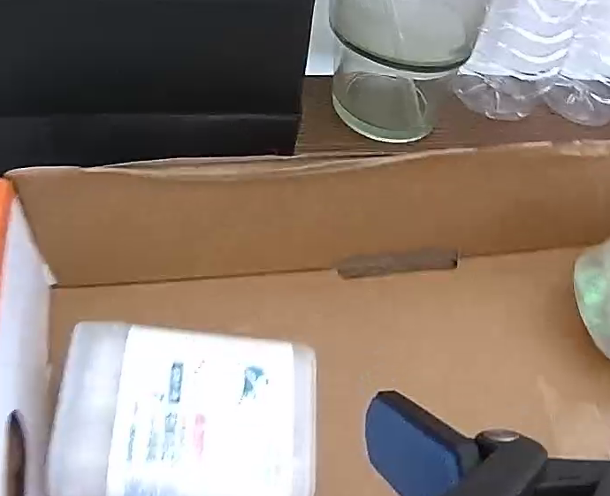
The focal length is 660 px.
Operator: Of the spot at pixel [396, 243] and the spot at pixel [188, 464], which one is farther from the camera?
Robot: The spot at pixel [396, 243]
Operator: Given 40cm, is the spot at pixel [81, 301] nearer the camera than that? (yes/no)
Robot: Yes
Operator: How far does the spot at pixel [88, 392] lie from the point of view of this shot? No need to be exact.
Robot: 20cm
Operator: Can you measure the spot at pixel [195, 455] to the spot at pixel [407, 424]? No need to be exact.
Robot: 9cm
Operator: Distance from camera to the spot at pixel [380, 370]: does it exceed 60cm? (yes/no)
Robot: No
